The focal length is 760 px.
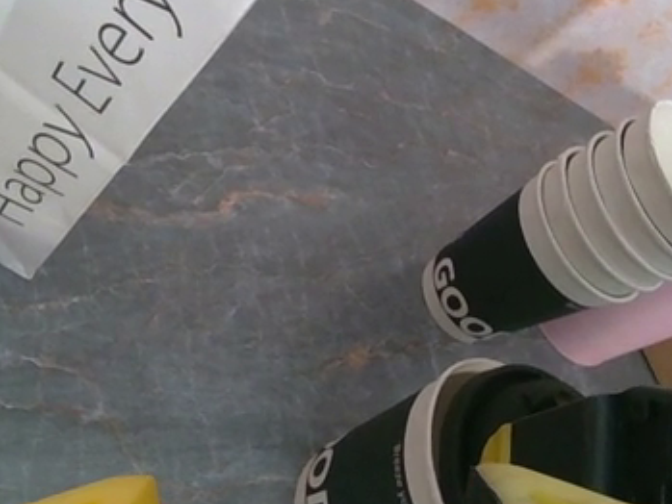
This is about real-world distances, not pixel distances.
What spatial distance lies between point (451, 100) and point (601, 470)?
437mm

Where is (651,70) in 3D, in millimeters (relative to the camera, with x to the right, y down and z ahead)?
(304, -175, 732)

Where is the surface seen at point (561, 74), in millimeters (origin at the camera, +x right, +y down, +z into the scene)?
(217, -172, 732)

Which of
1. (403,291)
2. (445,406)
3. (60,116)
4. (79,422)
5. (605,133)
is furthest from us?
(403,291)

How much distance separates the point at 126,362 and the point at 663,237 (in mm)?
260

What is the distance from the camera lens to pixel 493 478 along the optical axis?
0.087m

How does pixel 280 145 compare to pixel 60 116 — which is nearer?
pixel 60 116

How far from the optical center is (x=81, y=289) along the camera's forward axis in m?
0.347

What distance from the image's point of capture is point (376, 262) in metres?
0.477

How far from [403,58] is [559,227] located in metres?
0.246

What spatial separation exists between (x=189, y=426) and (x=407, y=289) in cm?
18.2

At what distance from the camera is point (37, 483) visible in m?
0.302

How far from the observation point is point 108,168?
0.858 feet

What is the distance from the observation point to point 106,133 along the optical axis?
0.817 feet

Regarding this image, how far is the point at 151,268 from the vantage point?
1.228 feet

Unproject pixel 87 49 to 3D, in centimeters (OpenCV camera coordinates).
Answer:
(-7.5, -6.1, 22.4)

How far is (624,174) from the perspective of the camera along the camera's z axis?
14.57 inches

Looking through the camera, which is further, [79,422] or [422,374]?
[422,374]

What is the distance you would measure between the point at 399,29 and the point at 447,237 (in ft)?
0.614

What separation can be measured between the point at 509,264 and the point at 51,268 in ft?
0.800

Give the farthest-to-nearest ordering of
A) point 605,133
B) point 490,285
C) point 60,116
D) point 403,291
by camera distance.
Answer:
point 403,291, point 490,285, point 605,133, point 60,116

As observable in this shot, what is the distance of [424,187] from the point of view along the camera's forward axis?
1.768 ft

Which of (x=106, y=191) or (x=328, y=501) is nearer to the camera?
(x=328, y=501)
